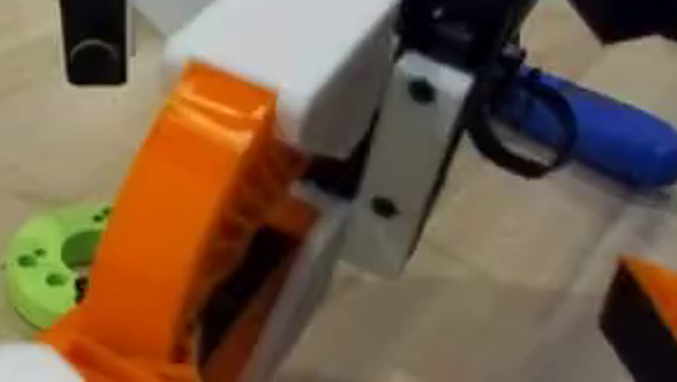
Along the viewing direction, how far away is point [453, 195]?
I'd estimate 0.556 metres.
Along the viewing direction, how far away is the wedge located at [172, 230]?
I'd estimate 0.131 metres.
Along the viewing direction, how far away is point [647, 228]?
I'd estimate 0.568 metres.
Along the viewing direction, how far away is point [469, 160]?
I'd estimate 0.599 metres.
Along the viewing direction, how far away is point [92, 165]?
I'd estimate 0.501 metres.
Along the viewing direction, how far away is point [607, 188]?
I'd estimate 0.602 metres.
